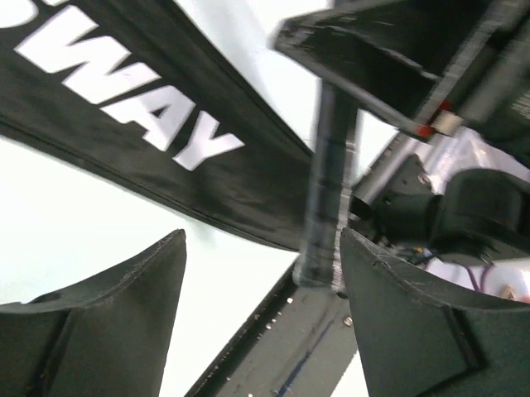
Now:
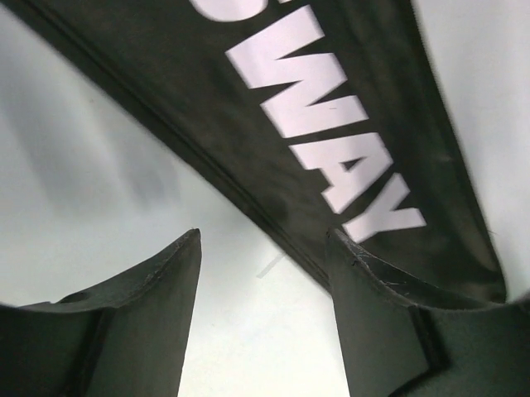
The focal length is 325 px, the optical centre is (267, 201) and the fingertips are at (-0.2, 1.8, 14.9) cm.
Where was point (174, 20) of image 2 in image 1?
out of view
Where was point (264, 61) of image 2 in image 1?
[52, 50]
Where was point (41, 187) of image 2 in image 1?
out of view
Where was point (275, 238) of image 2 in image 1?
[112, 179]
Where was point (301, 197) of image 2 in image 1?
[126, 144]
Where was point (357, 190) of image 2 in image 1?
[173, 130]
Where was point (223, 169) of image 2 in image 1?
[49, 138]
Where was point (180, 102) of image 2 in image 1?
out of view
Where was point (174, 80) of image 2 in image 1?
out of view
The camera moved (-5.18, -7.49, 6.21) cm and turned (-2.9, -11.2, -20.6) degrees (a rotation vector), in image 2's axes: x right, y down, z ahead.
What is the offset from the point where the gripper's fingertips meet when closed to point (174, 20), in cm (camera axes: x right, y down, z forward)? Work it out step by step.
In image 1: out of view, so can't triangulate
Depth ≈ 14.0 cm
Right of the camera = (x - centre x) · depth / focal length = (174 - 267) · 14.0 / 325 = -4.0 cm
Down from the camera = (y - centre y) · depth / focal length = (20 - 201) · 14.0 / 325 = -7.8 cm
From the fingertips = (right, down, depth) - fingertips = (-4.0, -7.8, 14.0) - (-0.2, 1.8, 14.9) = (-3.8, -9.6, -0.9) cm
Between the fingers? no
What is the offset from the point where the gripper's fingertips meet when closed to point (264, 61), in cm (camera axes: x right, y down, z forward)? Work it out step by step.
In image 1: (52, 50)
Lens distortion: small
Without the rotation = (52, 50) rotated by (2.9, 11.2, 20.6) degrees = (191, -8)
Disparity in x = 191 - 264 = -73 px
Pixels from centre = 191 - 267 = -76 px
Depth = (focal length · move right - pixels from centre · move ahead) / disparity = (325 · (-5.18) - (-76) · 6.21) / (-73) = (-1683.5 - (-471.96)) / (-73) = -1211.54 / (-73) = 16.6 cm
Right of the camera = (x - centre x) · depth / focal length = (264 - 267) · 16.6 / 325 = -0.2 cm
Down from the camera = (y - centre y) · depth / focal length = (61 - 201) · 16.6 / 325 = -7.2 cm
From the fingertips = (right, down, depth) - fingertips = (-0.2, -7.2, 16.6) - (-0.2, 1.8, 14.9) = (0.0, -9.0, 1.7) cm
Between the fingers? no
